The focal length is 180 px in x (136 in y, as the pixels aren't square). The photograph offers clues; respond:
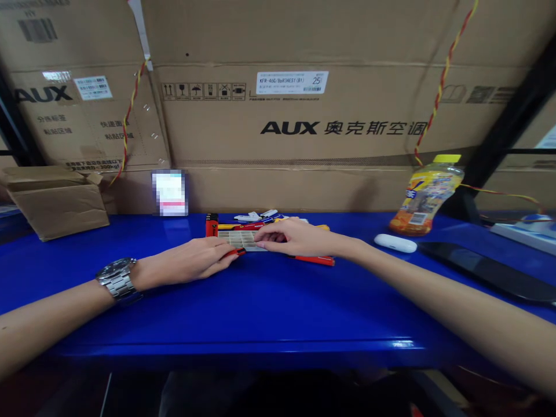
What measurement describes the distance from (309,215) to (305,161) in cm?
20.9

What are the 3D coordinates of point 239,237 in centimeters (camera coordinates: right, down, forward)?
(-7.9, 8.0, 36.3)

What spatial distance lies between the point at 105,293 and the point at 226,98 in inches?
19.71

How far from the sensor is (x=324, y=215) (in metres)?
0.59

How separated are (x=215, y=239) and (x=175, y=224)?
0.29m

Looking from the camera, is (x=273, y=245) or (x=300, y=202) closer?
(x=273, y=245)

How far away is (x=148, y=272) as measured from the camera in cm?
18.1

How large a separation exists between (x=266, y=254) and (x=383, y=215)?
1.501 ft

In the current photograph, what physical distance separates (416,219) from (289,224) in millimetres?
330

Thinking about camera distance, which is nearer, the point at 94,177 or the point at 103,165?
the point at 94,177

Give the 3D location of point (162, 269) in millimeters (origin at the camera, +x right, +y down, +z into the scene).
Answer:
(-137, 99, 188)

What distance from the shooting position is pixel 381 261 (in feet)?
0.81

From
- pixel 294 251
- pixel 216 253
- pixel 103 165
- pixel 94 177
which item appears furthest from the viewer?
pixel 103 165

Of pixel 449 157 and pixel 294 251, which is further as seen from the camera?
pixel 449 157

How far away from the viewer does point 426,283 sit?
0.776 ft

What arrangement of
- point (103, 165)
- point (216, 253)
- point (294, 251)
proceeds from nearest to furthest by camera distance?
point (216, 253) → point (294, 251) → point (103, 165)

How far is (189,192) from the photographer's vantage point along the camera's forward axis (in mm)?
453

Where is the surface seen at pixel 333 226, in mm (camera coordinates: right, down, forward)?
(134, 60, 520)

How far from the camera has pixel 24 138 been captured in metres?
0.27

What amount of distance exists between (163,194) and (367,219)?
1.911ft

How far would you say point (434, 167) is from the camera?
0.45 m

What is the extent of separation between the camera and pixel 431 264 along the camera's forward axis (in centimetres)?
38.3

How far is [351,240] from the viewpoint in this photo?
0.893 ft
